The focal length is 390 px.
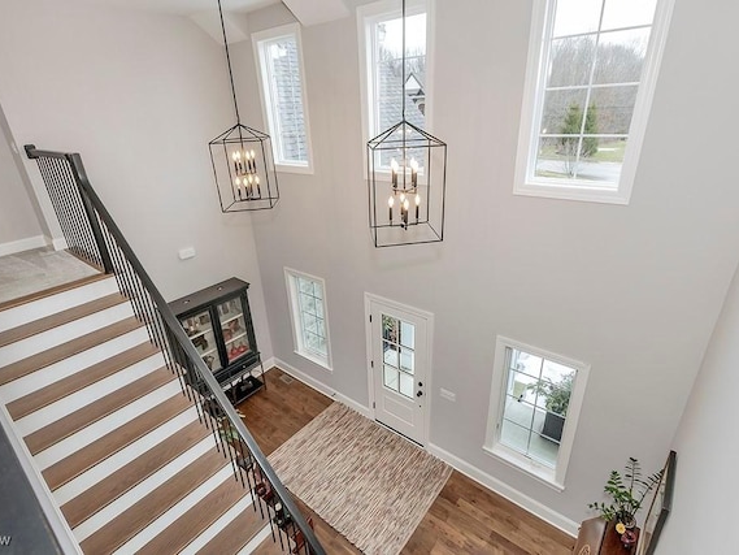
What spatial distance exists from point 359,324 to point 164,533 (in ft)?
9.83

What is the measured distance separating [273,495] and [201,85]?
182 inches

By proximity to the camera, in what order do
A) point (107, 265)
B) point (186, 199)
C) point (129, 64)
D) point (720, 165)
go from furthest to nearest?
1. point (186, 199)
2. point (129, 64)
3. point (107, 265)
4. point (720, 165)

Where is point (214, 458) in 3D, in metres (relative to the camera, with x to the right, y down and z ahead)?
(-1.17, 1.36, 2.91)

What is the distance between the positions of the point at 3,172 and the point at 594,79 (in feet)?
17.7

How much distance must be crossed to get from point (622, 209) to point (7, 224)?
18.6 feet

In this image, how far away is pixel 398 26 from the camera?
11.6 feet

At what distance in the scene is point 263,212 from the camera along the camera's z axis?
5.55 meters

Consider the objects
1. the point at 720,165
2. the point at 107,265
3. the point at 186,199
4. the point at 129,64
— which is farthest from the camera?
the point at 186,199

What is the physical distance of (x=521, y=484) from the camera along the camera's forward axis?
4.20m

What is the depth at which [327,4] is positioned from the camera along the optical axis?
11.9 feet

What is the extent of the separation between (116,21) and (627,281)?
210 inches

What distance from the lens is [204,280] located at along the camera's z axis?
545cm

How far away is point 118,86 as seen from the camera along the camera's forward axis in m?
4.13

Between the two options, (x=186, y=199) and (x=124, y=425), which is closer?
(x=124, y=425)

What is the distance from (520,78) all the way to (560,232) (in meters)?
1.18

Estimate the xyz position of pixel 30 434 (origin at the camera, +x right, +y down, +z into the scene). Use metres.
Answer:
(-2.23, 1.03, 2.49)

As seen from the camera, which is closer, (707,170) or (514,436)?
(707,170)

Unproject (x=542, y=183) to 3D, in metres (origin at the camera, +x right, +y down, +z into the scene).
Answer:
(1.33, -0.72, 3.09)

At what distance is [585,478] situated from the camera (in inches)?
146

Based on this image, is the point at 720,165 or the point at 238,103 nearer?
the point at 720,165

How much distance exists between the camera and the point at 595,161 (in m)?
2.92

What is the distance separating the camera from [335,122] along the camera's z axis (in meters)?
4.16
